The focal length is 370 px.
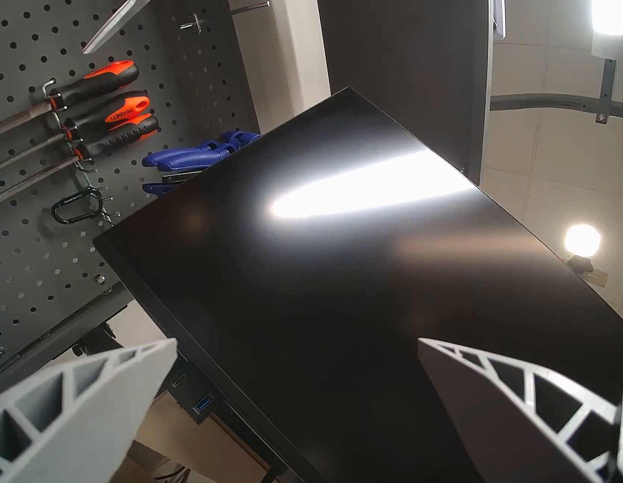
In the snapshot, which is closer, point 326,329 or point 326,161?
point 326,329

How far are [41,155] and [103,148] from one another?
0.223 feet

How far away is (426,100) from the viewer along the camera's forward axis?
23.21 inches

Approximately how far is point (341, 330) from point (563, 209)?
5.678 ft

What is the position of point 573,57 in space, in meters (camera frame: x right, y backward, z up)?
(0.994, -1.225, 0.698)

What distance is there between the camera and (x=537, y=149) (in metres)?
1.520

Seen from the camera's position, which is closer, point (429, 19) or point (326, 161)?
point (326, 161)

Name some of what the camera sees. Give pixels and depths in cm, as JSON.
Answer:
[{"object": "dark monitor", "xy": [344, 295], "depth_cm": 31.2}]

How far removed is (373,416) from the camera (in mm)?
266

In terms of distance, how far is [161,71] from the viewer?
0.449m

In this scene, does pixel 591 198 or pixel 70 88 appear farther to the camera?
pixel 591 198

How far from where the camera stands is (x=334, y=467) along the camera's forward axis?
24.3cm

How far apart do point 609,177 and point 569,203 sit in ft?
0.704

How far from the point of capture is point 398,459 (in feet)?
0.829

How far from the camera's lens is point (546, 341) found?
1.074 ft

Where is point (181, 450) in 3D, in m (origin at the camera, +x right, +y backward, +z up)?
(-0.221, -0.573, -0.356)

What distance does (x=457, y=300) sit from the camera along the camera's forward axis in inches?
13.08

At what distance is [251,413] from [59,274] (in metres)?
0.328
